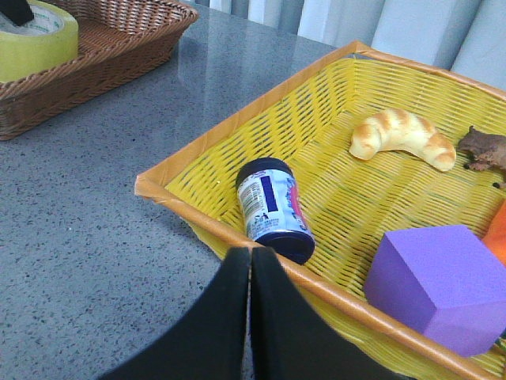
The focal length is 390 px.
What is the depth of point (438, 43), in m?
0.608
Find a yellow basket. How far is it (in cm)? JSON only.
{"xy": [356, 199], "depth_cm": 36.8}
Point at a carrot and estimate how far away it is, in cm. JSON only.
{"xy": [494, 239], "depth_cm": 30.0}
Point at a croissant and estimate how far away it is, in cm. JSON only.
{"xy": [392, 130], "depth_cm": 41.5}
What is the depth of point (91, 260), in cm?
29.1
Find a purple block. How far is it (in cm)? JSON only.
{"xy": [435, 277], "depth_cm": 22.8}
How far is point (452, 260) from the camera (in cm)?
24.0
